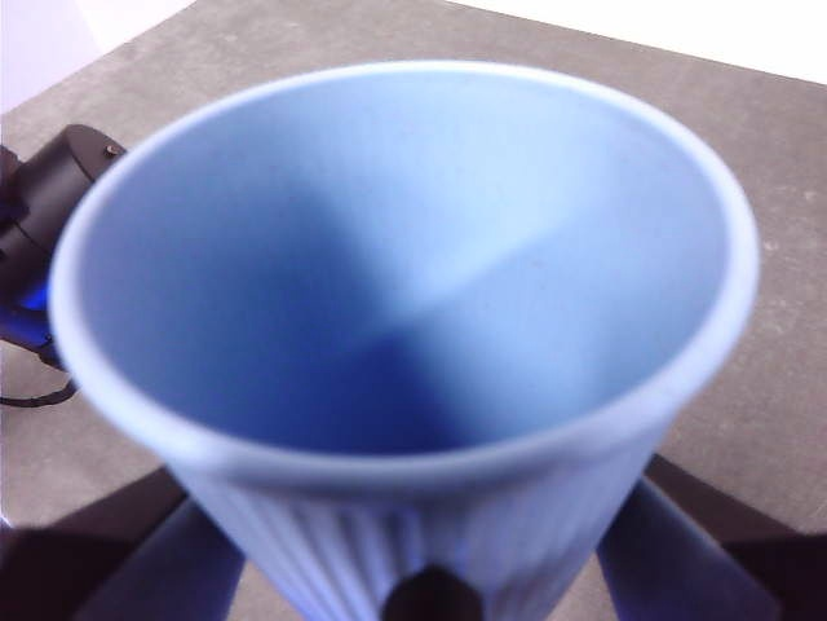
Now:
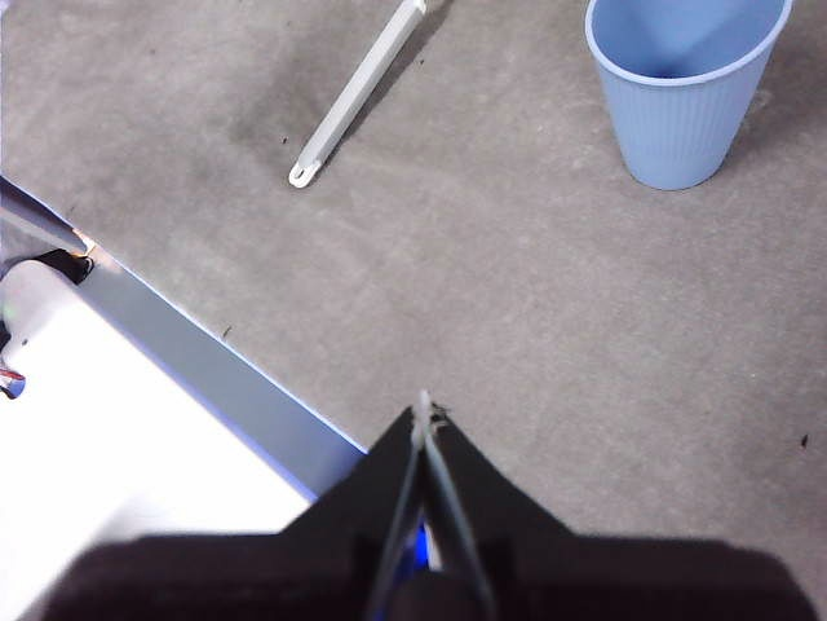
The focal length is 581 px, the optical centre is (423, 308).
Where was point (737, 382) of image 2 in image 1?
out of view
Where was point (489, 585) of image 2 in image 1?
on the gripper
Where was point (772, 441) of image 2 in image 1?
out of view
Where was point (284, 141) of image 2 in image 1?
hidden
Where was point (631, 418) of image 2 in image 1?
out of view
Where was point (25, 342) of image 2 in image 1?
out of view
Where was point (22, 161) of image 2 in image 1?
out of view
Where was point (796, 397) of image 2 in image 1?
out of view
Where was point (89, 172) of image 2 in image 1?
out of view
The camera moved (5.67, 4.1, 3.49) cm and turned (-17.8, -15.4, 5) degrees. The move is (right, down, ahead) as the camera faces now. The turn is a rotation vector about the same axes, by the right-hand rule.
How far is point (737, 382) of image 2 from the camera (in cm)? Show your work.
In image 1: out of view, so can't triangulate
Depth by eye ≈ 29.5 cm
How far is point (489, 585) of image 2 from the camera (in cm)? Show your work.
In image 1: it moves with the camera, so can't triangulate
Depth by eye ≈ 7.0 cm
